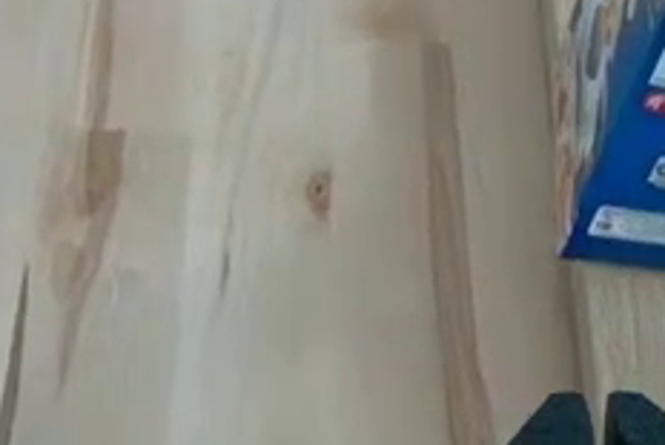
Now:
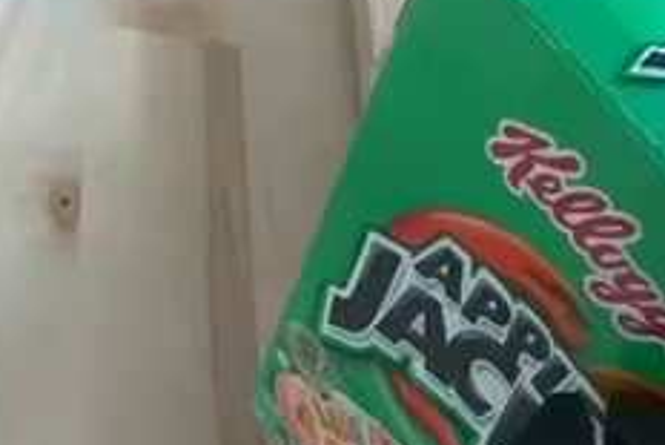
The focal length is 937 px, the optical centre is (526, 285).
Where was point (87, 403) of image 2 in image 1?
[343, 350]
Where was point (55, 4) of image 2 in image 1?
[304, 25]
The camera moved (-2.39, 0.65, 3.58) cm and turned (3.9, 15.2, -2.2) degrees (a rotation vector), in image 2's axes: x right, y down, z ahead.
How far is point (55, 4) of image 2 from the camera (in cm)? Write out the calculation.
In image 1: (304, 25)
Lens distortion: small
Corrected for the turn = (304, 25) rotated by (-3.9, -15.2, 2.2) degrees = (34, 55)
Disparity in y = 55 - 4 = 51 px
Pixels from centre = 55 - 285 = -230 px
Depth = (focal length · move down - pixels from centre · move ahead) / disparity = (937 · 0.65 - (-230) · 3.58) / 51 = (609.05 - (-823.4)) / 51 = 1432.45 / 51 = 28.1 cm
